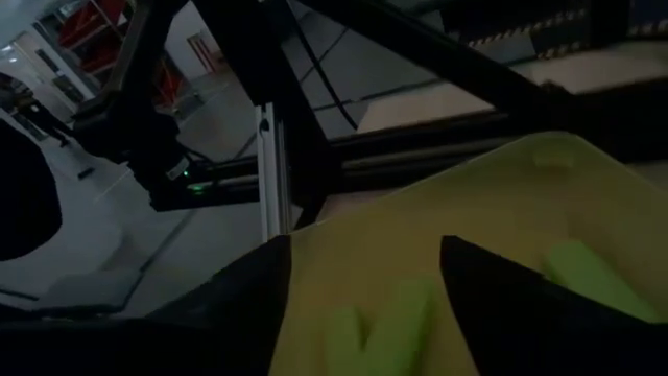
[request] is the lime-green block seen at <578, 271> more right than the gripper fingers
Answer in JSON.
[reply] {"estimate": true}
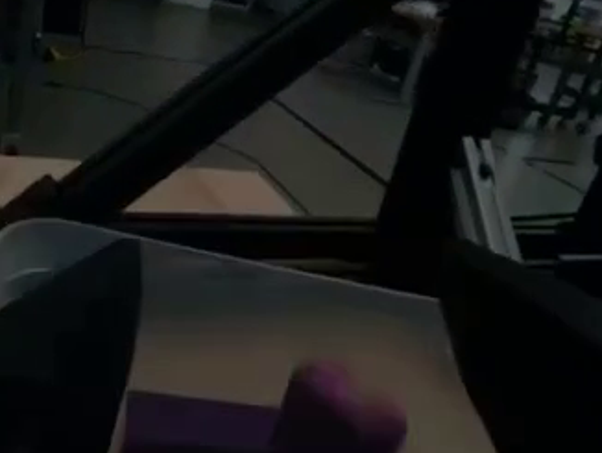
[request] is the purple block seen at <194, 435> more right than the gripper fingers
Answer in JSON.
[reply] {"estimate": false}
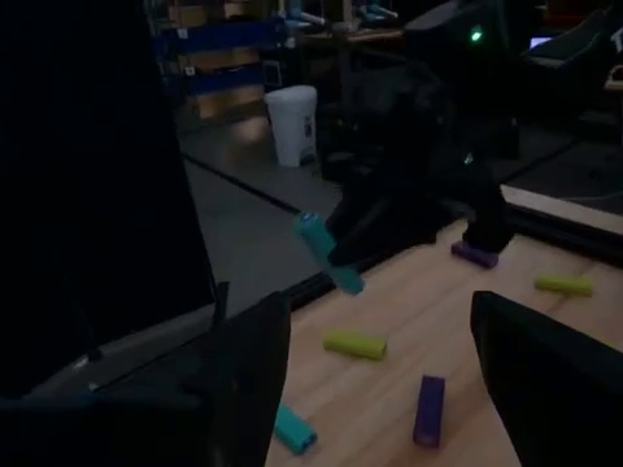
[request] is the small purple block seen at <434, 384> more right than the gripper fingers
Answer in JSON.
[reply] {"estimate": true}
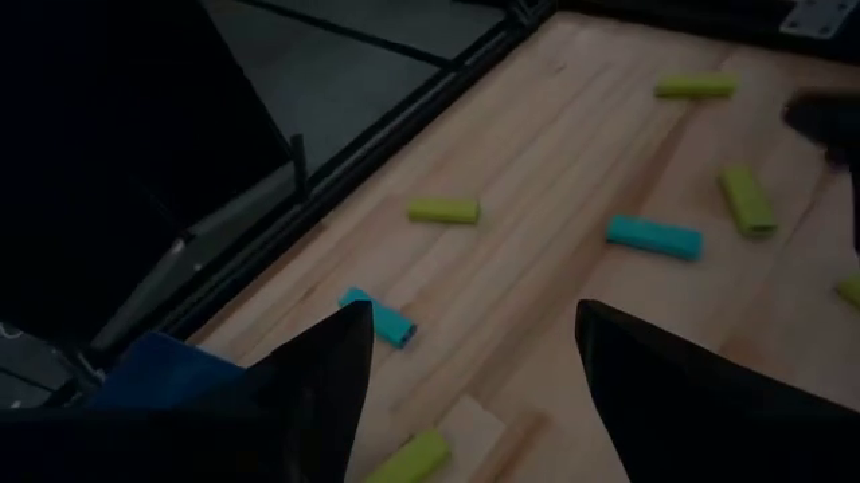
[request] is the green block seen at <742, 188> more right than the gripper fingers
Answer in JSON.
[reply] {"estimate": true}
